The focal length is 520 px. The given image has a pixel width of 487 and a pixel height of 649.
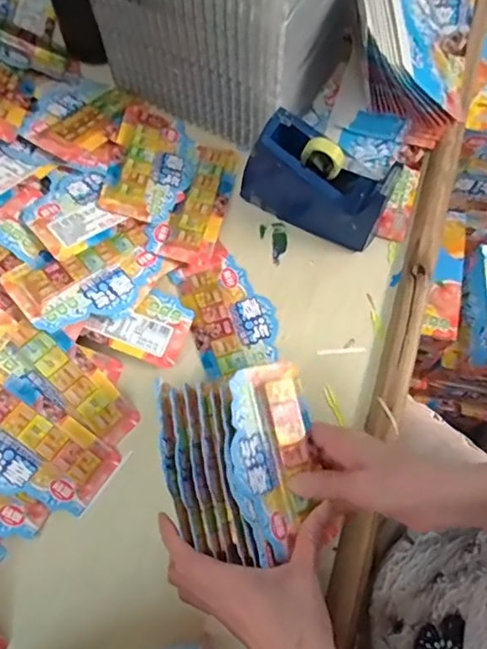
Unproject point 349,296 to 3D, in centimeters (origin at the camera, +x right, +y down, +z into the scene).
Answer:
(10.2, -2.6, 50.3)

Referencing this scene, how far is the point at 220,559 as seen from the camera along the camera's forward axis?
353mm

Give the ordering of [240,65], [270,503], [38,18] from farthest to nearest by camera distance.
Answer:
[38,18] → [240,65] → [270,503]

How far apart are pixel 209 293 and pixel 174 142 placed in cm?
17.7

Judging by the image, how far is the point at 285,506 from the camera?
39.3 cm

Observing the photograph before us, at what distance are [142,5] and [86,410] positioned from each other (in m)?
0.35

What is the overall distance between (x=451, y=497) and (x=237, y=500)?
0.484 feet

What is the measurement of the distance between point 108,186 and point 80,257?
8.0 centimetres

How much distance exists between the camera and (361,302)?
1.638 feet

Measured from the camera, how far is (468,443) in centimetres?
51.9

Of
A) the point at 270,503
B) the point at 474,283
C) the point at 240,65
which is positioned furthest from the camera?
the point at 474,283

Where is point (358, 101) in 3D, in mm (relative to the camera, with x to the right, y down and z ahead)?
(120, -233, 564)

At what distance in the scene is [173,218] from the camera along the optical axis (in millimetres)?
513

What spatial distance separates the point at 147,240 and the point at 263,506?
267 mm

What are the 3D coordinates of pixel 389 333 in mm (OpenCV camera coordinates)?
(136, 9, 488)

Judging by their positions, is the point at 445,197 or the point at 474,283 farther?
the point at 474,283

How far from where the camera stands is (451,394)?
38.24 inches

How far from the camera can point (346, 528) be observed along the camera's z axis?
42.5cm

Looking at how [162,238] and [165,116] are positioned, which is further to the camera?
[165,116]

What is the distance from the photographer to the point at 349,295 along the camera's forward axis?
0.50 m

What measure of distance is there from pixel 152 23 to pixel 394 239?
296mm

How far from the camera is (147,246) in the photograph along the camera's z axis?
492mm

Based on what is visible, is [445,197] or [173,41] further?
[445,197]
